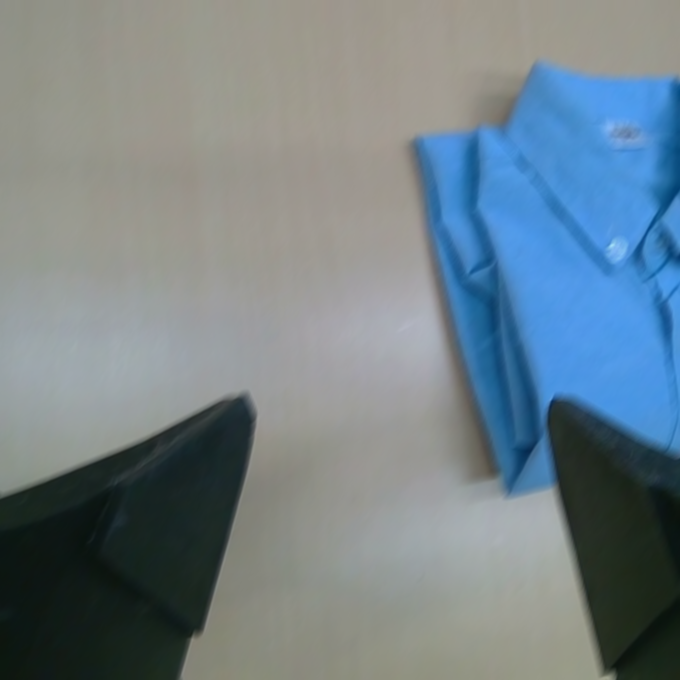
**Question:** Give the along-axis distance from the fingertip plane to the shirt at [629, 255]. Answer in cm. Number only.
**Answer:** 15.9

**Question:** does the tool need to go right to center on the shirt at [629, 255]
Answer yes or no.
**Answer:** Yes.

